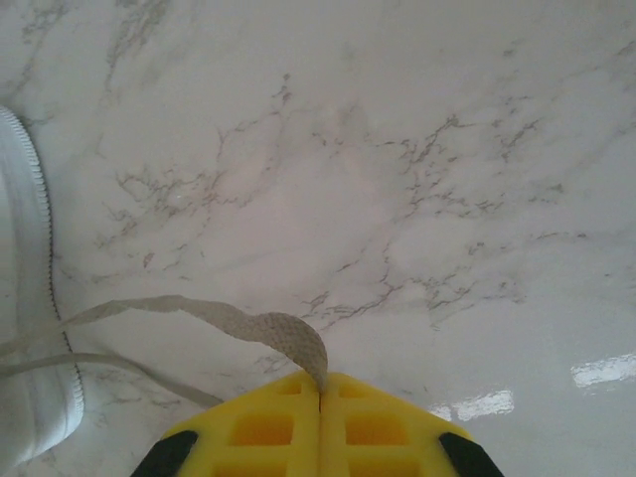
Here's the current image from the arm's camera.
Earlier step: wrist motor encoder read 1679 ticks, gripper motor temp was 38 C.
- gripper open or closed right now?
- The gripper is closed, with its yellow fingertips together.
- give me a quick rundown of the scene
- A white item with a stitched edge, which looks like a shoe, is partly in view at the left on a shiny marble-patterned surface. Pale flat laces run from it towards the yellow gripper at the bottom, and one loops up to the fingertips. There are a few bright reflections at the lower right.
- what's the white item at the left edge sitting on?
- It's sitting on a glossy white surface with grey-brown marble veining.
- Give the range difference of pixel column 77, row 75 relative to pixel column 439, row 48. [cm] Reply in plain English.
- The front-to-back separation from pixel column 439, row 48 back to pixel column 77, row 75 is 9.3 cm.
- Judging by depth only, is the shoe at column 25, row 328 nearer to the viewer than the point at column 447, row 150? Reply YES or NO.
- NO
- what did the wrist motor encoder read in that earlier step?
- 1679 ticks
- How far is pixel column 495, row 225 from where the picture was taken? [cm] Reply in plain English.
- The range from the camera to pixel column 495, row 225 is 18.5 cm.
